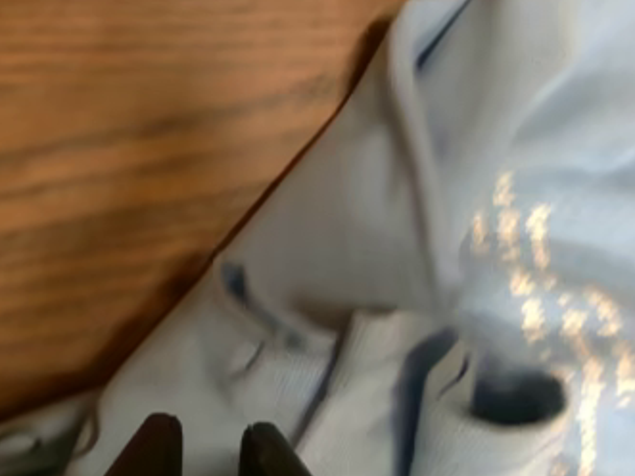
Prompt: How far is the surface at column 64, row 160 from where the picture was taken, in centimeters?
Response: The depth is 15 cm.

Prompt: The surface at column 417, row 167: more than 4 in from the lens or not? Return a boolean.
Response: true

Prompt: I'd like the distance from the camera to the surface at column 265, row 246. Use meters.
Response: I'd say 0.16 m.

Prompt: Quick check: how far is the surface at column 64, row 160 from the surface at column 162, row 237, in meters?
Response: Best guess: 0.03 m.

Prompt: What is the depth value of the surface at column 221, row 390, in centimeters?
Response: About 15 cm.

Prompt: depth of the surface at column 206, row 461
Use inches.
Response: About 6 in from the camera.

